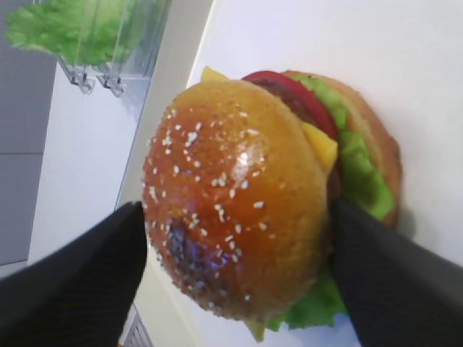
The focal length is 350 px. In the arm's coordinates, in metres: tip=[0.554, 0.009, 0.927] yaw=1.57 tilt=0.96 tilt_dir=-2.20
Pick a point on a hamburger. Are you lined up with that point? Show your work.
Hamburger: pixel (217, 188)
Spot straight below the gripper: (235, 238)
Error right in the image ≈ 0.016 m (measured parallel to the ground, though from here the point appears left of the landing spot)
Error up in the image ≈ 0.016 m
Image right, in the arm's axes = (cos(yaw), sin(yaw)) = (cos(1.57), sin(1.57)) = (0.001, 1.000)
Image up, in the arm's axes = (-sin(yaw), cos(yaw)) = (-1.000, 0.001)
Move = error right × image right + error up × image up = 0.016 × (0.001, 1.000) + 0.016 × (-1.000, 0.001) = (-0.016, 0.016) m
Target = tip + move = (0.554, 0.009) + (-0.016, 0.016) = (0.538, 0.025) m
Distance to move = √((-0.016)² + 0.016²) = 0.023 m
Lined up (within 0.02 m)? 0.023 ≥ 0.02, so no
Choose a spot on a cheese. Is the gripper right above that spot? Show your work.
Cheese: pixel (322, 144)
Spot straight below the gripper: (235, 238)
Error right in the image ≈ 0.030 m
Error up in the image ≈ 0.029 m
Image right, in the arm's axes = (cos(yaw), sin(yaw)) = (cos(1.57), sin(1.57)) = (0.001, 1.000)
Image up, in the arm's axes = (-sin(yaw), cos(yaw)) = (-1.000, 0.001)
Move = error right × image right + error up × image up = 0.030 × (0.001, 1.000) + 0.029 × (-1.000, 0.001) = (-0.029, 0.030) m
Target = tip + move = (0.554, 0.009) + (-0.029, 0.030) = (0.525, 0.039) m
Distance to move = √((-0.029)² + 0.030²) = 0.042 m
Lined up (within 0.02 m)? 0.042 ≥ 0.02, so no
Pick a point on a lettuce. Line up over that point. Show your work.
Lettuce: pixel (362, 181)
Spot straight below the gripper: (235, 238)
Error right in the image ≈ 0.025 m
Error up in the image ≈ 0.020 m
Image right, in the arm's axes = (cos(yaw), sin(yaw)) = (cos(1.57), sin(1.57)) = (0.001, 1.000)
Image up, in the arm's axes = (-sin(yaw), cos(yaw)) = (-1.000, 0.001)
Move = error right × image right + error up × image up = 0.025 × (0.001, 1.000) + 0.020 × (-1.000, 0.001) = (-0.020, 0.025) m
Target = tip + move = (0.554, 0.009) + (-0.020, 0.025) = (0.534, 0.034) m
Distance to move = √((-0.020)² + 0.025²) = 0.032 m
Already lined up (within 0.02 m)? 0.032 ≥ 0.02, so no
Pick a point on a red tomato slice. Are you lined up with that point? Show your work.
Red tomato slice: pixel (299, 90)
Spot straight below the gripper: (235, 238)
Error right in the image ≈ 0.010 m
Error up in the image ≈ 0.054 m
Image right, in the arm's axes = (cos(yaw), sin(yaw)) = (cos(1.57), sin(1.57)) = (0.001, 1.000)
Image up, in the arm's axes = (-sin(yaw), cos(yaw)) = (-1.000, 0.001)
Move = error right × image right + error up × image up = 0.010 × (0.001, 1.000) + 0.054 × (-1.000, 0.001) = (-0.054, 0.010) m
Target = tip + move = (0.554, 0.009) + (-0.054, 0.010) = (0.500, 0.019) m
Distance to move = √((-0.054)² + 0.010²) = 0.055 m
Lined up (within 0.02 m)? 0.055 ≥ 0.02, so no
